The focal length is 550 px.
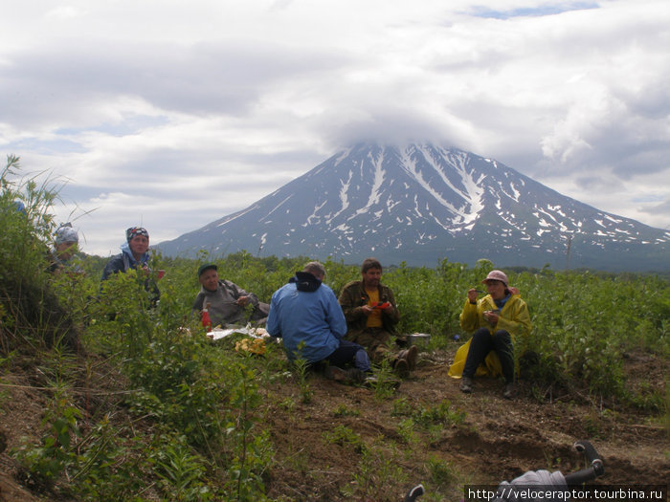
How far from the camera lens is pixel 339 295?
8031 millimetres

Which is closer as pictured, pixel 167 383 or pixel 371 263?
pixel 167 383

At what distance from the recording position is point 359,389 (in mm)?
5691

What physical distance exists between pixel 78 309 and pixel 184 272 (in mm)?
4854

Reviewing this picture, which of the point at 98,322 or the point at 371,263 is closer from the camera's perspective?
the point at 98,322

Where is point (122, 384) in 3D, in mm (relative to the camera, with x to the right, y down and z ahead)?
(-1423, 895, 3686)

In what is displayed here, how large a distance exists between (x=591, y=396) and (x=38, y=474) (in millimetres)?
4938

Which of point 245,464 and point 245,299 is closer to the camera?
point 245,464

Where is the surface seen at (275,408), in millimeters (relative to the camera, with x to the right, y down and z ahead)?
(-491, 1297, 4531)

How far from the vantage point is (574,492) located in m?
3.61

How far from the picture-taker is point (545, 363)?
5922mm

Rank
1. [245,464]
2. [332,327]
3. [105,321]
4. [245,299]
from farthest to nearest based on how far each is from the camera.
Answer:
[245,299] > [332,327] > [105,321] > [245,464]

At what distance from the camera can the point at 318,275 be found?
21.3ft

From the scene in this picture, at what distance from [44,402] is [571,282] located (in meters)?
8.90

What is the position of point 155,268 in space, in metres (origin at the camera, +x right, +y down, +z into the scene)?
(-1.23, 0.12, 3.77)

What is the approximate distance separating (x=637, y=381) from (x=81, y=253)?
580cm

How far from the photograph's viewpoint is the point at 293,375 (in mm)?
5984

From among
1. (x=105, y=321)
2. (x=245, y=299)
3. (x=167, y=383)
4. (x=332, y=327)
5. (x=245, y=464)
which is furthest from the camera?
(x=245, y=299)

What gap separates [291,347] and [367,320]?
139cm

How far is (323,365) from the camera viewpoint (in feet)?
20.6

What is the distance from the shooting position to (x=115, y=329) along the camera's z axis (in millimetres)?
3883

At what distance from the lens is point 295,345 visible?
240 inches

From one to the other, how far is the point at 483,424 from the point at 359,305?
2.67 metres
